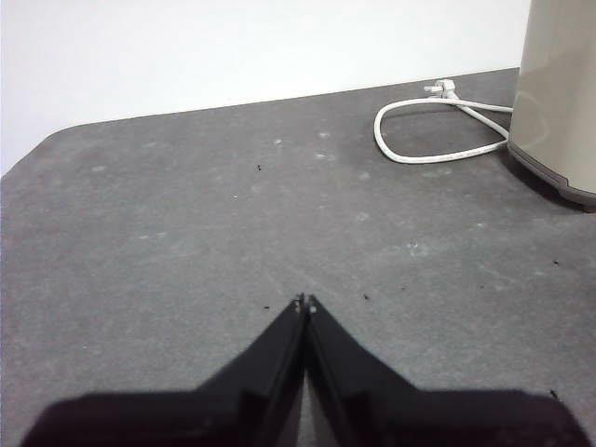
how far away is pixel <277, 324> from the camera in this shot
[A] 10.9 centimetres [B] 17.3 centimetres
[A]

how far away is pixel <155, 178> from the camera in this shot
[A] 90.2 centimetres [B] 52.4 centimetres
[B]

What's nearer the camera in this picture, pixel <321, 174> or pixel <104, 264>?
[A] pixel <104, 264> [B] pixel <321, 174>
[A]

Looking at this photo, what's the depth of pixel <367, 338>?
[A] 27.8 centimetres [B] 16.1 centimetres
[A]

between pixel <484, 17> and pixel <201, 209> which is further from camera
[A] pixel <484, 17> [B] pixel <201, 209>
[A]

